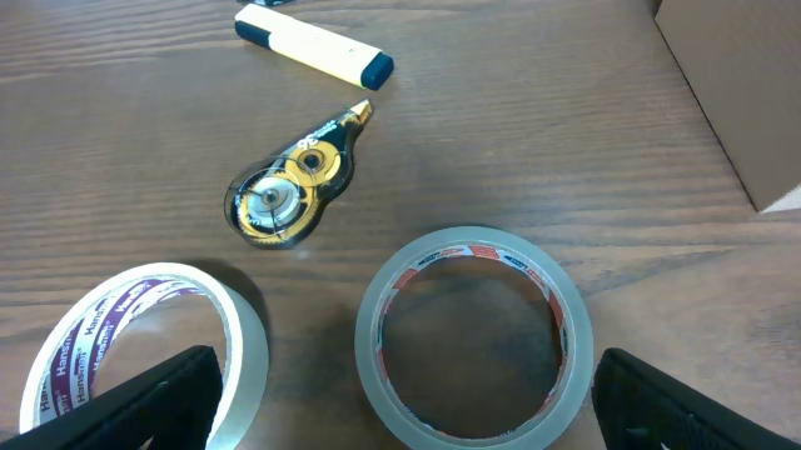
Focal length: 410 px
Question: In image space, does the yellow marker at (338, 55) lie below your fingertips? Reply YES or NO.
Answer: NO

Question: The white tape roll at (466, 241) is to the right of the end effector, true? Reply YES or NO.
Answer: YES

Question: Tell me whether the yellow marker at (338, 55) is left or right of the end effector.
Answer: left

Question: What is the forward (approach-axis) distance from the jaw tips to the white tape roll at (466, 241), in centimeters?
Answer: ~8.8 cm

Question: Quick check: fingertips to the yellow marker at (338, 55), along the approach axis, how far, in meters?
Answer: ~0.192 m

